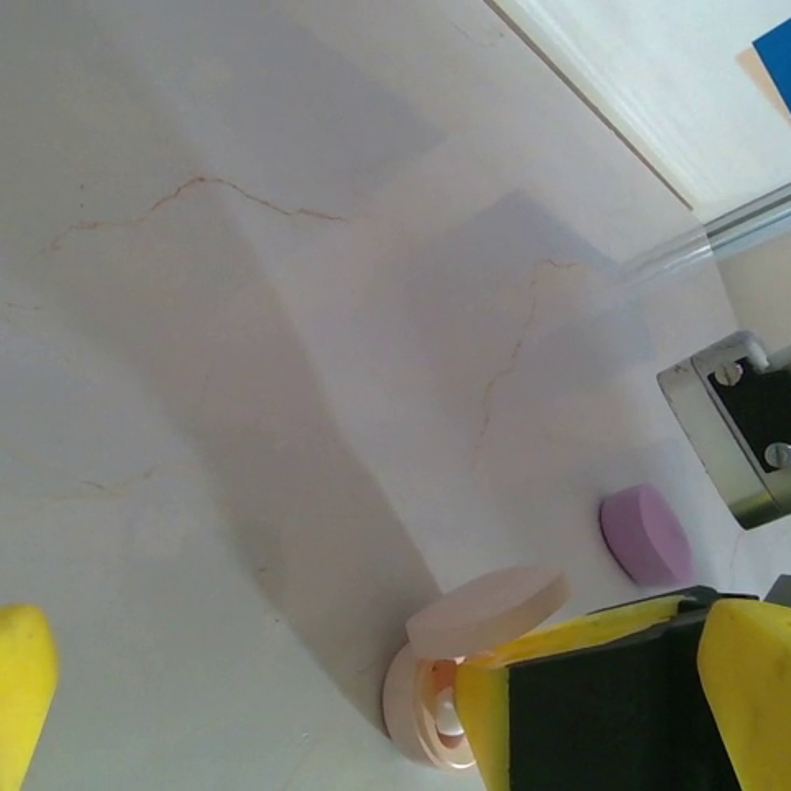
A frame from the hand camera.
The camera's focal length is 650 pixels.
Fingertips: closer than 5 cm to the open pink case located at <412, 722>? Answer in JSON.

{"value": false}

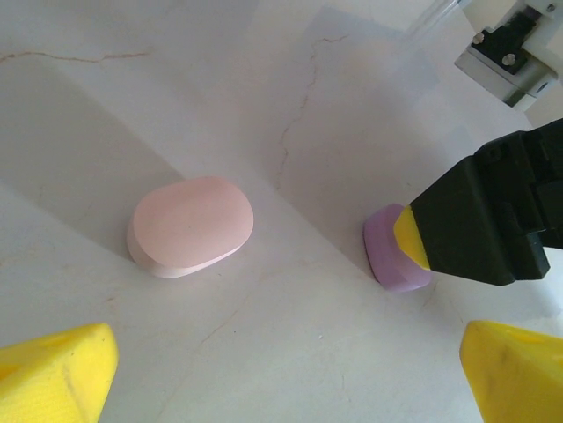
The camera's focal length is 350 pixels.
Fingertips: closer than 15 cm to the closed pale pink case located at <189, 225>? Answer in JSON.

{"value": true}

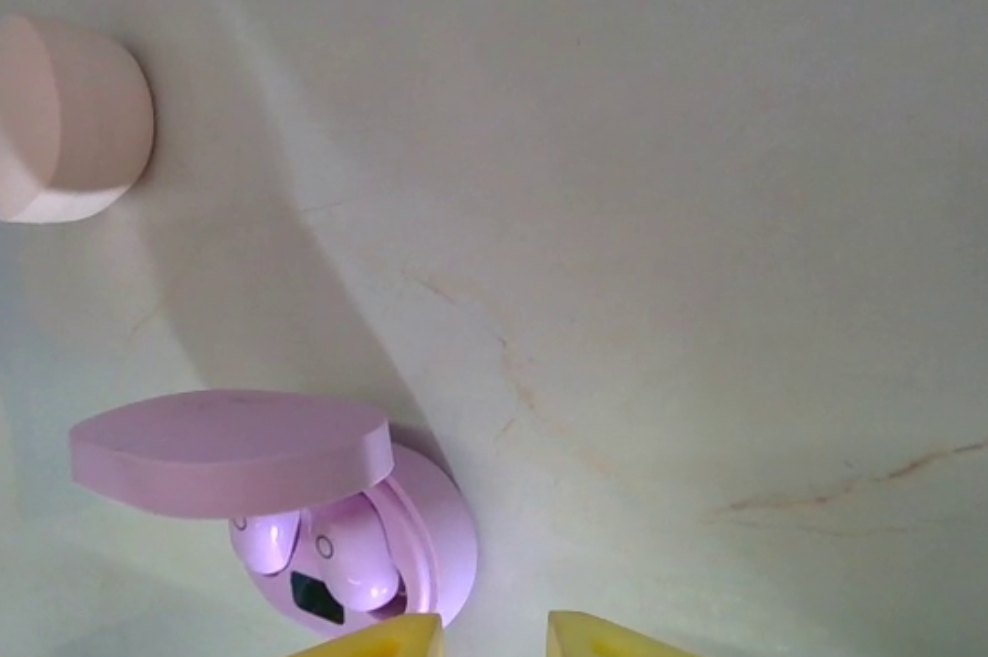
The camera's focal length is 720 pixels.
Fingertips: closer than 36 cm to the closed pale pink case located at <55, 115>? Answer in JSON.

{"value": true}

